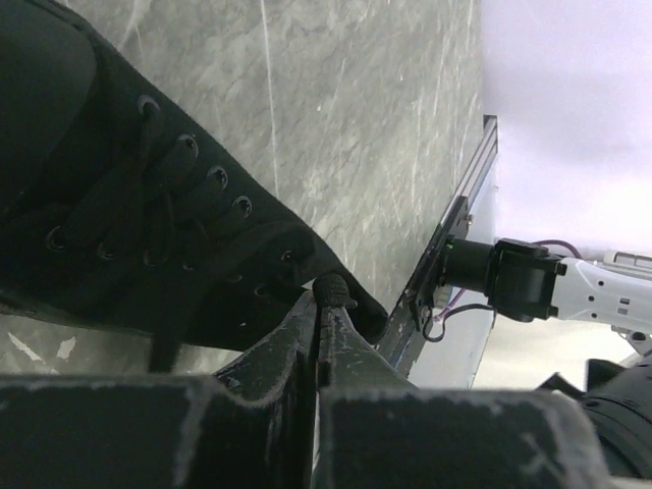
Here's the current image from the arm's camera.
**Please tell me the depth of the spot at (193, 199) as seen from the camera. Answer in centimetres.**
approx. 15.4 cm

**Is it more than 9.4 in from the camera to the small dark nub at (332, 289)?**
no

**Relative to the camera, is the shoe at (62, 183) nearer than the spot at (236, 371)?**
no

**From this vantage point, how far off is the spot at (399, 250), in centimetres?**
approx. 46.0 cm

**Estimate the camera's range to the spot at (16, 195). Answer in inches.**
approx. 4.6 in

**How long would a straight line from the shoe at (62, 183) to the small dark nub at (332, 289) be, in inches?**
approx. 3.3 in

